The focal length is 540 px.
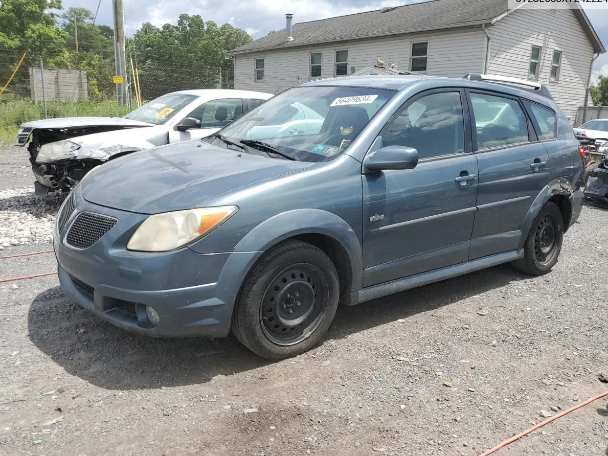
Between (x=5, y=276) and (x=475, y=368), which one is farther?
(x=5, y=276)

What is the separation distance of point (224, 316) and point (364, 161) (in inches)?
54.6

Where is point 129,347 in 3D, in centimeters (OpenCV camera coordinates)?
(-115, 79, 353)

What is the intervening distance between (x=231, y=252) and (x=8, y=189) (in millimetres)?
6813

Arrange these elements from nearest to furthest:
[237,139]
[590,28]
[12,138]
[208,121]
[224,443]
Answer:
[224,443], [237,139], [208,121], [12,138], [590,28]

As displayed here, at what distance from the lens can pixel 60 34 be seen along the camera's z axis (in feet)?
139

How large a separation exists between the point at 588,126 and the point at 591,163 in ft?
18.2

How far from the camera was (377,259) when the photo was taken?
147 inches

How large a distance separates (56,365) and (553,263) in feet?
15.1

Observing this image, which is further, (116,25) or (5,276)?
(116,25)

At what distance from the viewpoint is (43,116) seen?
15.7m

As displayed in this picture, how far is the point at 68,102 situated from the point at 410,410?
17.3m

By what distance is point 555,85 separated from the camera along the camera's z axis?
24353 millimetres

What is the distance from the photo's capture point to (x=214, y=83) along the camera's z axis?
29207 mm

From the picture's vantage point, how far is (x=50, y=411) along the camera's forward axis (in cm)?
282

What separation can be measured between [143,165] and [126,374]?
1.45 m

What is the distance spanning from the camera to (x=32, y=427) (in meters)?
2.68

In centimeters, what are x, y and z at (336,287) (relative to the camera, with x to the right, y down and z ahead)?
(22, 39, 356)

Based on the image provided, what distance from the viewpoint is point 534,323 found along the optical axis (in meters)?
4.25

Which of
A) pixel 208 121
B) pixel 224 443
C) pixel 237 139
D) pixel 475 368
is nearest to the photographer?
pixel 224 443

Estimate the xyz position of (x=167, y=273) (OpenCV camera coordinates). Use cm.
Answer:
(-74, 25, 293)

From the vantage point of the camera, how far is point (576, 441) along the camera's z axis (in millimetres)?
2796

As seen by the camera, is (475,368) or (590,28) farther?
(590,28)
